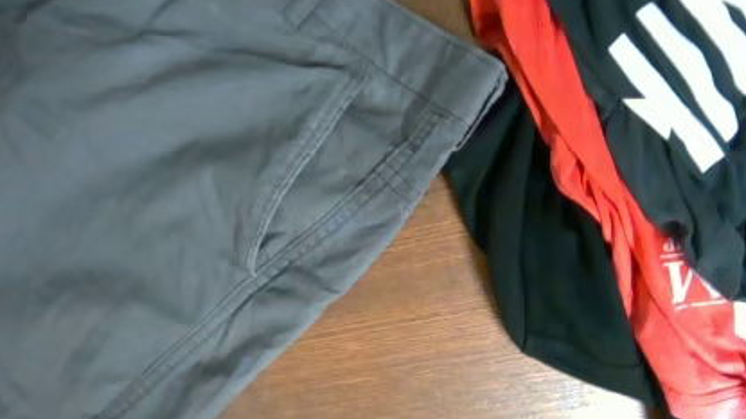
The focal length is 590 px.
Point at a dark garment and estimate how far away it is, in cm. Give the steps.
Pixel: (538, 236)
Edge pixels: (490, 111), (590, 381)
Apparent size = √((590 - 490)² + (381 - 111)²) = 288 px
Actual size ≈ 17.0 cm
Distance from the camera = focal length × actual size / apparent size = 590 × 17.0 / 288 = 34.8 cm
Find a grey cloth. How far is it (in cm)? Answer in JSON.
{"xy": [133, 115], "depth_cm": 35.2}
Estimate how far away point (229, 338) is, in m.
0.35
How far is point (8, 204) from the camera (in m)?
0.36
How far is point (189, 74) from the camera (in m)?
0.35
